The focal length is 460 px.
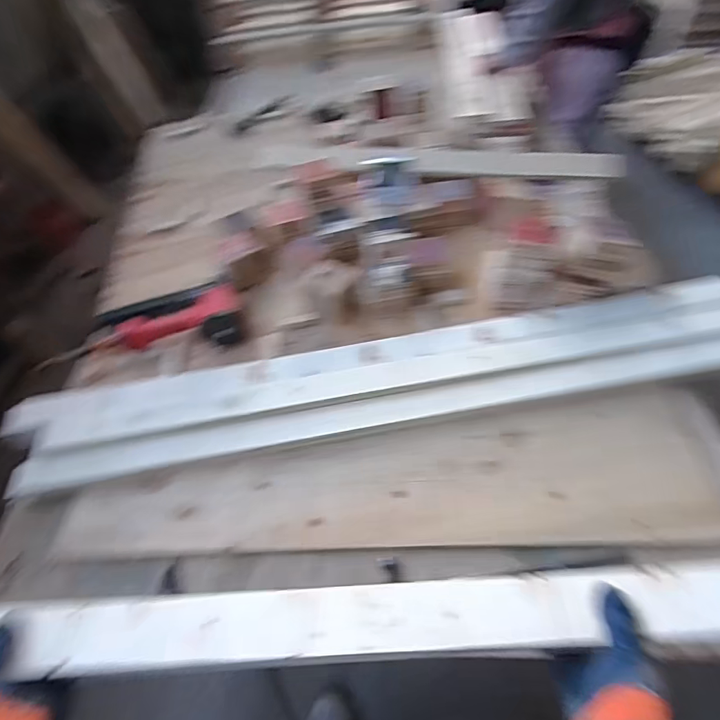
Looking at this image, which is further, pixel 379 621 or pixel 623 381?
pixel 623 381

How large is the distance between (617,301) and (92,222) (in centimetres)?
185.0

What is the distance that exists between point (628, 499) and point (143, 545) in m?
0.74

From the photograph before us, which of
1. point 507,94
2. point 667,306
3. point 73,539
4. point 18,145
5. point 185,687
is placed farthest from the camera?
point 18,145

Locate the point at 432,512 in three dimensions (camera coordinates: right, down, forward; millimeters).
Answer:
(113, 239, 728)

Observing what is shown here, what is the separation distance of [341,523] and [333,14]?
82.09 inches

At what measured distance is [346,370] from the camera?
0.87 m

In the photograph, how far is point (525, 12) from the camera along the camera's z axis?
1363 mm

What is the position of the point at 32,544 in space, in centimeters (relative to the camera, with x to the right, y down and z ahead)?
(-49.3, 27.8, 69.7)

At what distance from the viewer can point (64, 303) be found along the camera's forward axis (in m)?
1.64

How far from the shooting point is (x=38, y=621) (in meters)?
0.44

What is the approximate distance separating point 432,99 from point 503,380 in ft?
3.60

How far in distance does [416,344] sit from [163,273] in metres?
0.61

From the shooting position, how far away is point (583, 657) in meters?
0.40

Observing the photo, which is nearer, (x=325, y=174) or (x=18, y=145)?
(x=325, y=174)

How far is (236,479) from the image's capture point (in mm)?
789

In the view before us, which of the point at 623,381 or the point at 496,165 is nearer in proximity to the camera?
the point at 623,381

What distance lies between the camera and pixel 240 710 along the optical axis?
1.02m

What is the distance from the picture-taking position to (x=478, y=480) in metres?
0.77

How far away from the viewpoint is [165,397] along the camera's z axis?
0.80m

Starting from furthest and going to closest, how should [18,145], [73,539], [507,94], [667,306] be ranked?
[18,145], [507,94], [667,306], [73,539]

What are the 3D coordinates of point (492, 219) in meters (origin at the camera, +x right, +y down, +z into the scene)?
(0.308, -0.327, 1.080)

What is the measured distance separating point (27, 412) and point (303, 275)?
0.54 metres
